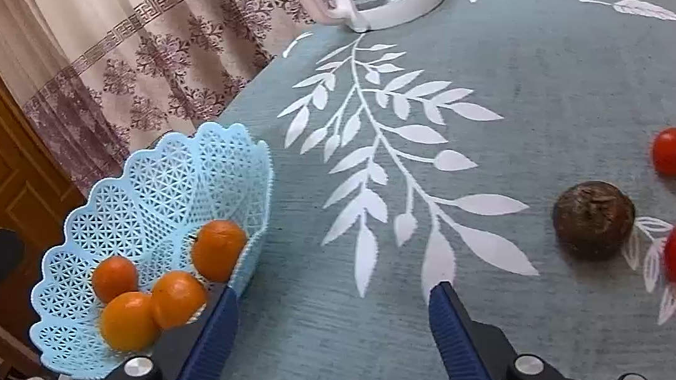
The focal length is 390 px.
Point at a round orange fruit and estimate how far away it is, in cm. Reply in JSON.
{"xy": [220, 242], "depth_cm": 22.2}
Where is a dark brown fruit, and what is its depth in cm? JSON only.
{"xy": [592, 214], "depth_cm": 14.3}
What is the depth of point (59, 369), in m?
0.160
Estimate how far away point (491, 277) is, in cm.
16.9
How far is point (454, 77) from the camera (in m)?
0.293
